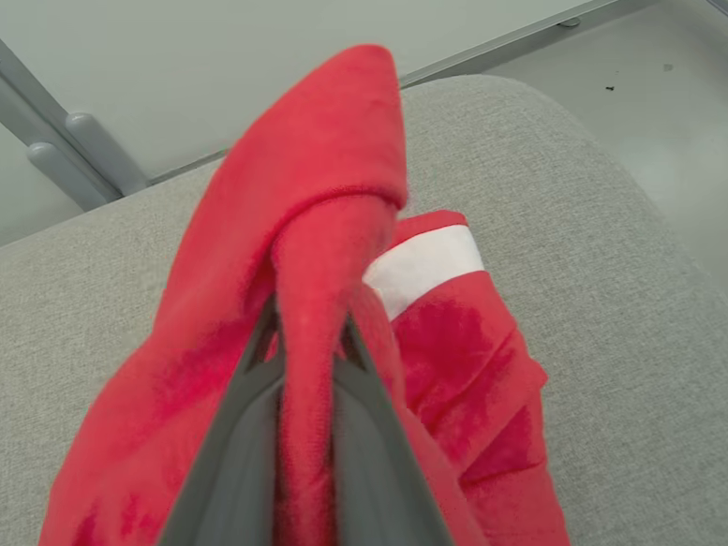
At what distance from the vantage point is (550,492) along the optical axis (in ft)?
0.643

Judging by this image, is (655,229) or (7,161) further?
(7,161)

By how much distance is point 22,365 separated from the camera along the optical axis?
25.5 centimetres

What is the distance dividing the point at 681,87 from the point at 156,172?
31.35 inches

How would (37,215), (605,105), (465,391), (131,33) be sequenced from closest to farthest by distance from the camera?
(465,391), (131,33), (37,215), (605,105)

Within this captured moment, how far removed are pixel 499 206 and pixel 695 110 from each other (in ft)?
2.033

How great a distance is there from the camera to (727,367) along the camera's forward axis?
0.796 ft

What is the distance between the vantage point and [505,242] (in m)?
0.276

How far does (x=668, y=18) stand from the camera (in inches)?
31.46

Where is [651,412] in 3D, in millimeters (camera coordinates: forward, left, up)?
(233, -131, -64)

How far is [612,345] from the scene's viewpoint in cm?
24.8

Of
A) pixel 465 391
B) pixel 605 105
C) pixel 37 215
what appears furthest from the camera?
pixel 605 105

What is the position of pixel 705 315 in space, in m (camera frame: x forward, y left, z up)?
(0.256, -0.170, -0.021)

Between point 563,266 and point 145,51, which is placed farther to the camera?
point 145,51

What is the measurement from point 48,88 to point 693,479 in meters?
0.651

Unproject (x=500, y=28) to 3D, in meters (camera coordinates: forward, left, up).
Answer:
(0.701, -0.200, 0.361)

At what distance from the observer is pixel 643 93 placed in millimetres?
745

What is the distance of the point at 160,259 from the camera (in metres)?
0.284

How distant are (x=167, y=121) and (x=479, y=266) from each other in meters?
0.523

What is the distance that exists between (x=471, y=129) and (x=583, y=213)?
0.293ft

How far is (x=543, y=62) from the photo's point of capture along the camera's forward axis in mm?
789

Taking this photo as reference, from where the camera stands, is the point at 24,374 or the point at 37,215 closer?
the point at 24,374

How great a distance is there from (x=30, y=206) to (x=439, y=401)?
0.656 metres
